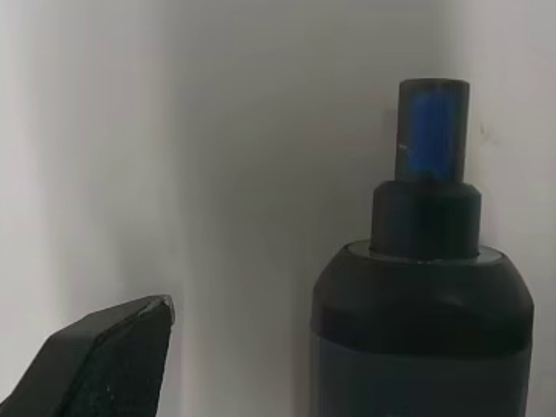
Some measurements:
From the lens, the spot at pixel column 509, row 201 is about 10.2 centimeters away.
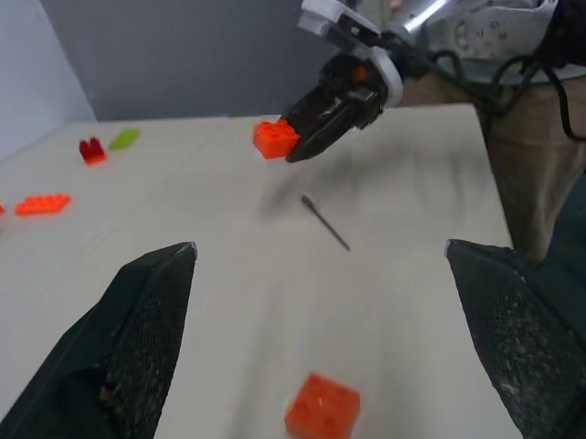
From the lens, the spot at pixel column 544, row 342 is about 6.4 centimeters away.
